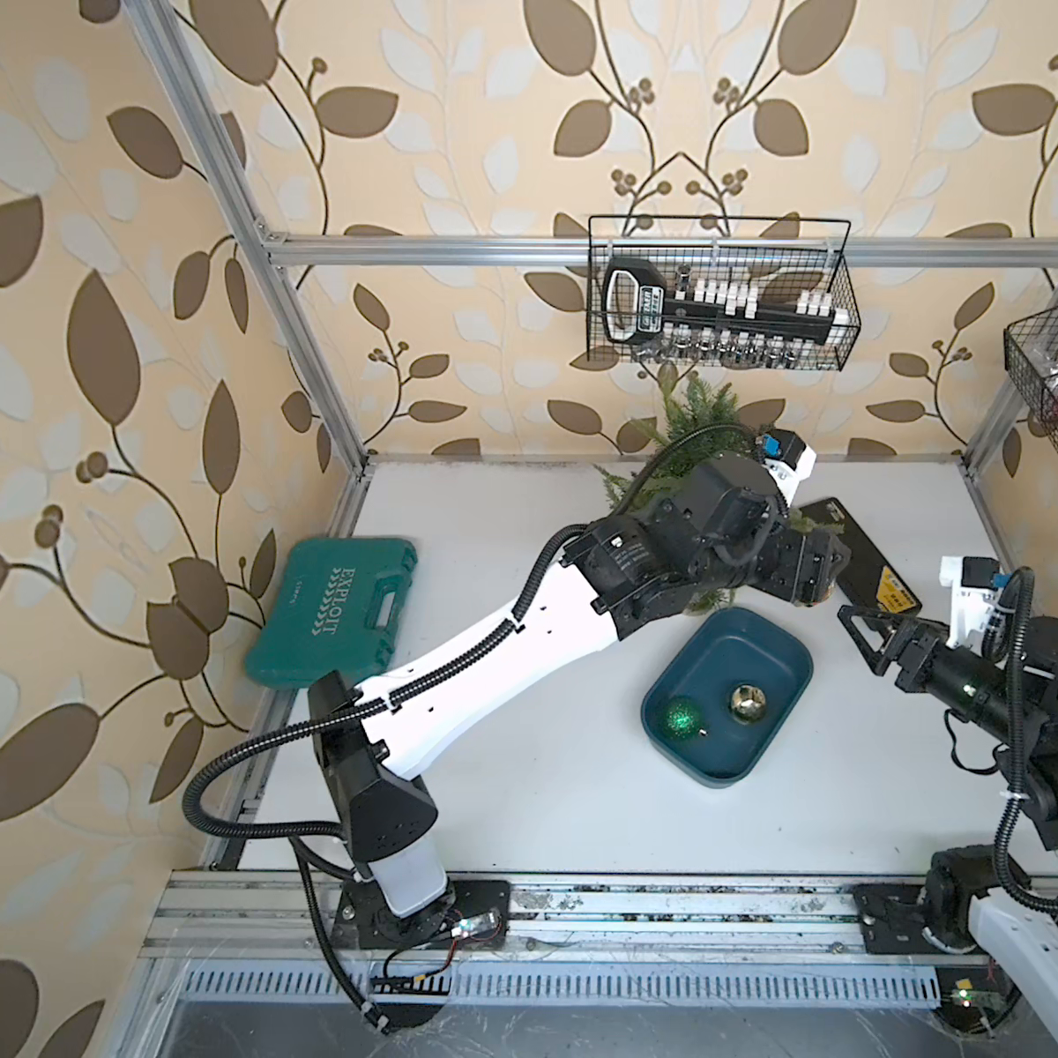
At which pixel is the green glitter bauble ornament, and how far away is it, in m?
(681, 718), 0.861 m
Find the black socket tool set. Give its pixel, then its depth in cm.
(644, 303), 85.9 cm
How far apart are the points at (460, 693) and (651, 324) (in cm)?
61.3
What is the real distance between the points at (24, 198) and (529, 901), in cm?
87.9
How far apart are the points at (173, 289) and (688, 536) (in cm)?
72.4
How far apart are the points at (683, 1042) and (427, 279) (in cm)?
103.9
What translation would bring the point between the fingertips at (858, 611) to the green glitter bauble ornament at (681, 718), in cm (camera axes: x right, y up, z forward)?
-17.9, -16.3, 15.3
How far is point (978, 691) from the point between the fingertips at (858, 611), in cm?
14.7
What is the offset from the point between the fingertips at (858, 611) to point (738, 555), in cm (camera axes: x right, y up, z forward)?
-15.9, 6.9, -16.4
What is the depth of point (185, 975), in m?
0.724
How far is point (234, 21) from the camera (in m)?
0.751
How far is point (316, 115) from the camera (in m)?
0.822
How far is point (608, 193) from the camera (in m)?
0.893
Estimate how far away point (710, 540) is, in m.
0.487
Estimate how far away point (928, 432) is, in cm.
122.0
